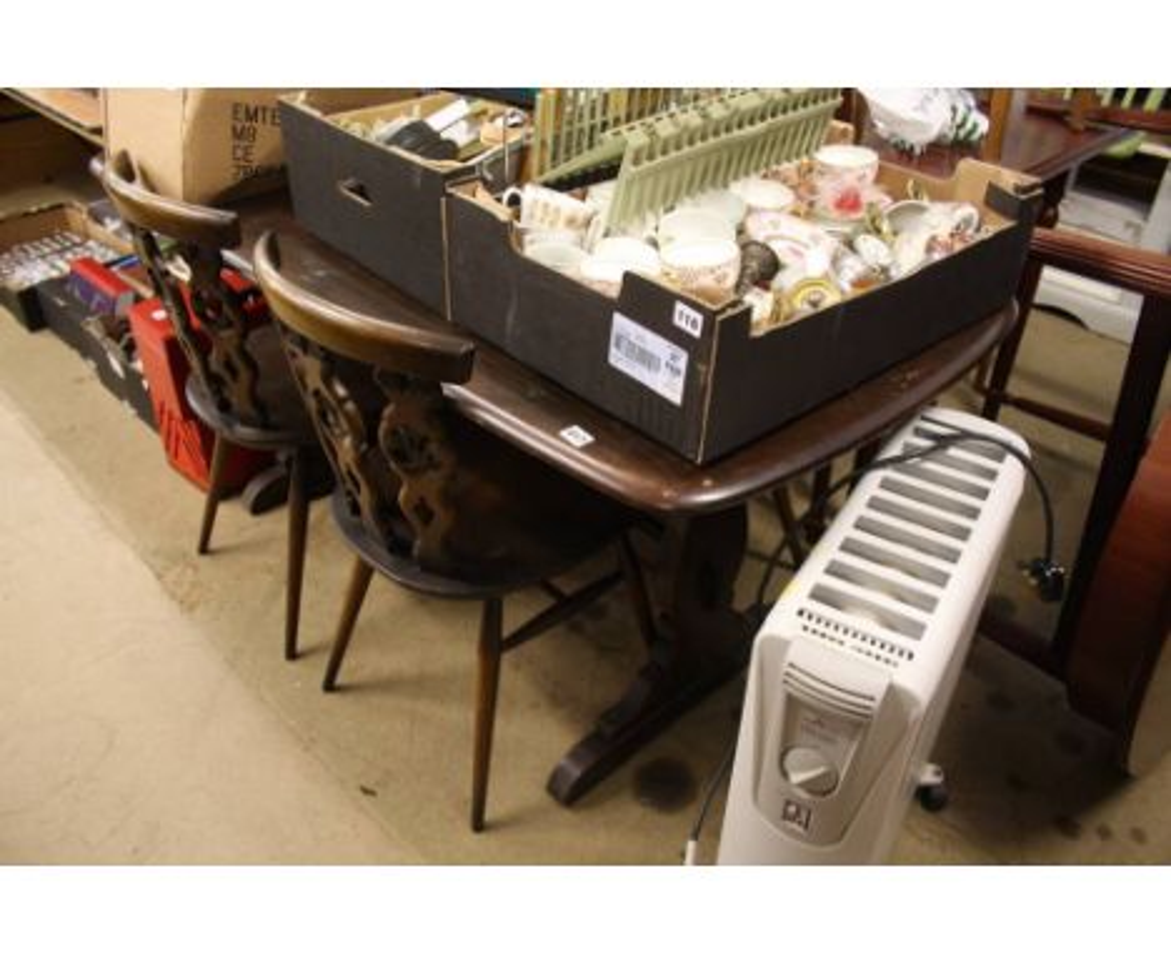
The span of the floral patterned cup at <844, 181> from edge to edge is 0.09 m.
